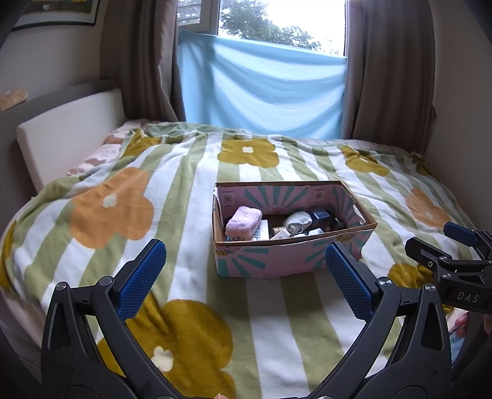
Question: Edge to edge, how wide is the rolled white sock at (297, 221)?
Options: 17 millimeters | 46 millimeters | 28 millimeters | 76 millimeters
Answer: 46 millimeters

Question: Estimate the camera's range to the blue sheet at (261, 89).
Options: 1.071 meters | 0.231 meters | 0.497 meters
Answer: 1.071 meters

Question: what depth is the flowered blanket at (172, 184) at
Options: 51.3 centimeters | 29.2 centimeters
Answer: 51.3 centimeters

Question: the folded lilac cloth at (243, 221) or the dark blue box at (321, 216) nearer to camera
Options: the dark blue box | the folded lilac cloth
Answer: the folded lilac cloth

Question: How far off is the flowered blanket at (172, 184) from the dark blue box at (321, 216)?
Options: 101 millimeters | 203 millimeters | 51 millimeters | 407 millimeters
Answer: 407 millimeters

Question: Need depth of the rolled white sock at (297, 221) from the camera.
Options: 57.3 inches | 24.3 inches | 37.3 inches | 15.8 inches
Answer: 15.8 inches

